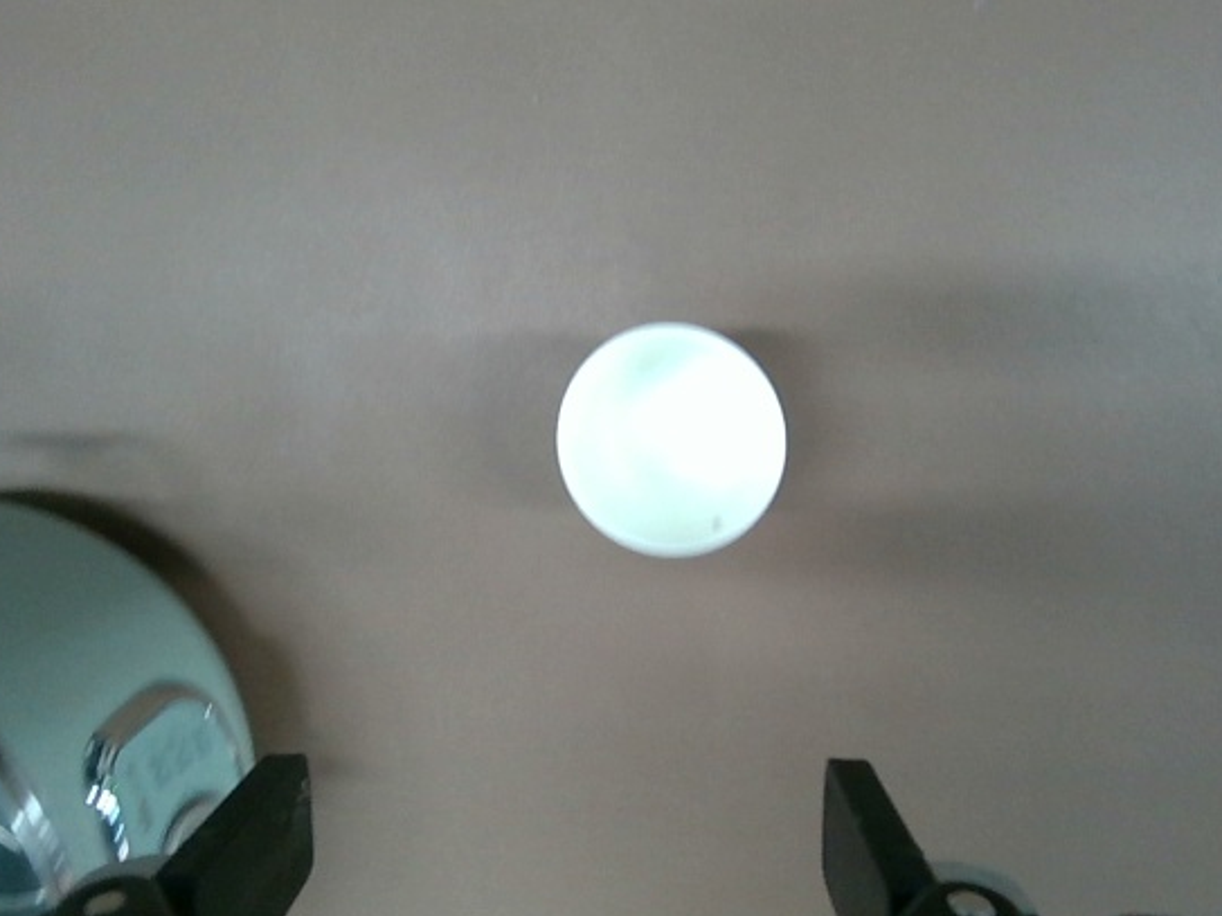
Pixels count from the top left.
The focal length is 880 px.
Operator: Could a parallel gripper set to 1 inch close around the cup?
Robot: no
